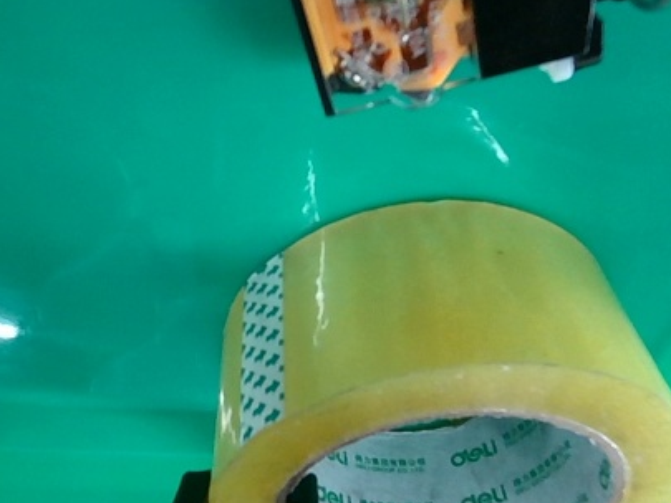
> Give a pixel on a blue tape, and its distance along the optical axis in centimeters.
Not in frame.
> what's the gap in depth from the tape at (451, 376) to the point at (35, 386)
6.7 cm.
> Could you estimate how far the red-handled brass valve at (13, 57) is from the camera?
Not in the image.
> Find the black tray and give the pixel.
No black tray visible.
